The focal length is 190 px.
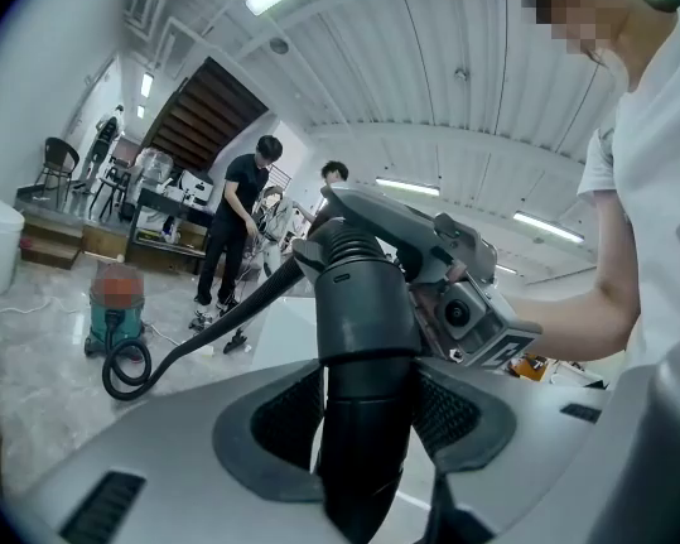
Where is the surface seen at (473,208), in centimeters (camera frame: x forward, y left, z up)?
(306.5, -257.7, 123.3)

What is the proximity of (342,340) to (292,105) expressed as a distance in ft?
11.275

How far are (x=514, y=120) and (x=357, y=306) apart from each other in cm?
245.5

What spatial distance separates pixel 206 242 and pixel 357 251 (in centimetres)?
293.1

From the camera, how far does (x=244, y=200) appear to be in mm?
1515

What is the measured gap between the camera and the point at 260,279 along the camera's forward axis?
10.607ft

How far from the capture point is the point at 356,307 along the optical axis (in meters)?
0.090

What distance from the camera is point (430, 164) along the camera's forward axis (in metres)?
2.544

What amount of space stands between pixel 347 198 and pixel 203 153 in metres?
4.549

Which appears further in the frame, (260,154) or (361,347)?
(260,154)

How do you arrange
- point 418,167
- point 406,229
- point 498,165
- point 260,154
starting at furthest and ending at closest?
point 418,167, point 498,165, point 260,154, point 406,229

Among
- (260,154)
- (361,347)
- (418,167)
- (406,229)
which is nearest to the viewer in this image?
(361,347)

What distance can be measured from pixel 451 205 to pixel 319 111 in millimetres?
2932

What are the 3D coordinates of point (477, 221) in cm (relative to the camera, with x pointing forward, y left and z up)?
(312.0, -269.3, 99.8)

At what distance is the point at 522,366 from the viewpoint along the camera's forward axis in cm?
268.6

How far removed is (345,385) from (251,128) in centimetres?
410.8

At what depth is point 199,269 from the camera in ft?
7.681

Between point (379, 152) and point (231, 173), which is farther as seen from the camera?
point (379, 152)

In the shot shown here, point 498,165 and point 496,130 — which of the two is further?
point 498,165

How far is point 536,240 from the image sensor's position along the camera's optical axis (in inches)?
85.50

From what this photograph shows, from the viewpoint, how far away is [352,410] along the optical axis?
0.077 metres

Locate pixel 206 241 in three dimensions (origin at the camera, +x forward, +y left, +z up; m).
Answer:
(2.351, 1.834, 0.399)

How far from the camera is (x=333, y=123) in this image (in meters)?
2.552
